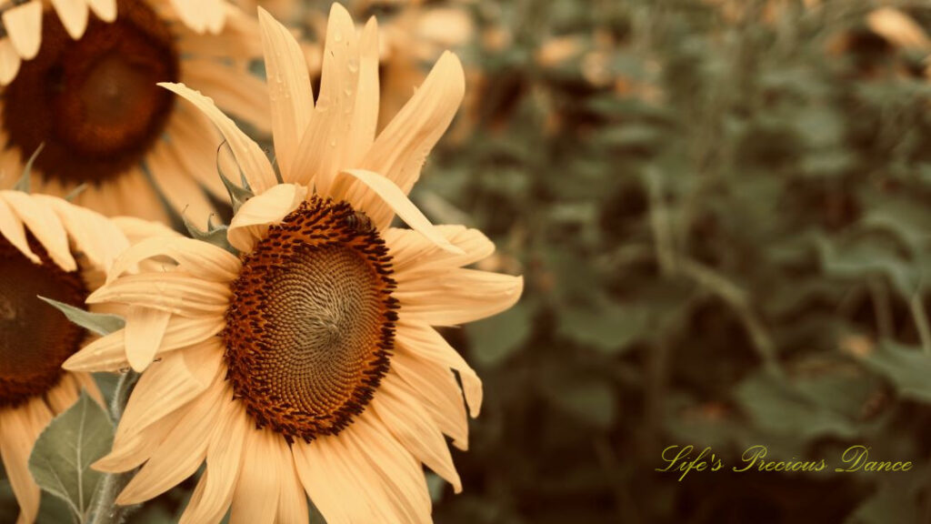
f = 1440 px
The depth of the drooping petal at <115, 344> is 0.576 metres.
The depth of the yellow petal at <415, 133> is 0.665 metres.
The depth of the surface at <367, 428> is 0.689 metres.
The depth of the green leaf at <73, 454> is 0.624 metres.
